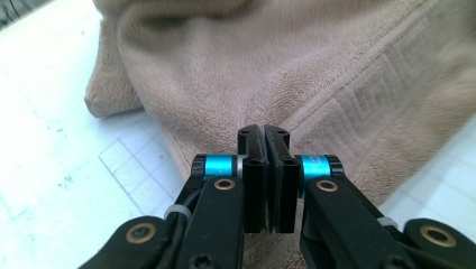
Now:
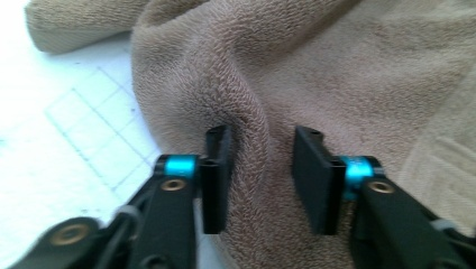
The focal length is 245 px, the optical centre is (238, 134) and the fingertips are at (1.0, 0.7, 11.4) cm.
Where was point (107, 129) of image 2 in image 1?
[142, 171]
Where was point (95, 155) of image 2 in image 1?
[134, 190]
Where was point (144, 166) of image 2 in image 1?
[169, 200]
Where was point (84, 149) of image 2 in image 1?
[126, 186]
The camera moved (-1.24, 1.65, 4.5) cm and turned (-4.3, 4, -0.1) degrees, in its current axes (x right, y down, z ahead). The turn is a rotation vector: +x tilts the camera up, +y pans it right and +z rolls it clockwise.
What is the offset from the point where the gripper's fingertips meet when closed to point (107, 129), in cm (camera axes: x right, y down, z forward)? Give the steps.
Same point in image 1: (142, 171)
Lens distortion: small
Corrected for the turn = (142, 171) rotated by (4.3, -4, 0.1) degrees = (123, 153)
Shift in y = 153 - 129 = 24 px
Pixels from centre = 153 - 134 = 19 px
Depth = (focal length · move down - pixels from centre · move ahead) / shift = (245 · 1.65 - 19 · 4.5) / 24 = (404.25 - 85.5) / 24 = 318.75 / 24 = 13.3 cm
Right of the camera = (x - centre x) · depth / focal length = (107 - 238) · 13.3 / 245 = -7.1 cm
Down from the camera = (y - centre y) · depth / focal length = (129 - 134) · 13.3 / 245 = -0.3 cm
Offset = (right, down, depth) - fingertips = (-7.1, -0.3, 13.3) - (1.0, 0.7, 11.4) = (-8.1, -1.0, 1.9) cm
Would the fingertips close on that exact spot? no
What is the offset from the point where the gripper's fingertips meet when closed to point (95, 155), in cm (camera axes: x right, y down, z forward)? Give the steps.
Same point in image 1: (134, 190)
Lens distortion: small
Corrected for the turn = (134, 190) rotated by (4.3, -4, 0.1) degrees = (115, 172)
Shift in x = 115 - 95 = 20 px
Pixels from centre = 115 - 238 = -123 px
Depth = (focal length · move right - pixels from centre · move ahead) / shift = (245 · (-1.24) - (-123) · 4.5) / 20 = (-303.8 - (-553.5)) / 20 = 249.7 / 20 = 12.5 cm
Right of the camera = (x - centre x) · depth / focal length = (95 - 238) · 12.5 / 245 = -7.3 cm
Down from the camera = (y - centre y) · depth / focal length = (155 - 134) · 12.5 / 245 = 1.1 cm
Offset = (right, down, depth) - fingertips = (-7.3, 1.1, 12.5) - (1.0, 0.7, 11.4) = (-8.3, 0.4, 1.1) cm
Would the fingertips close on that exact spot? no
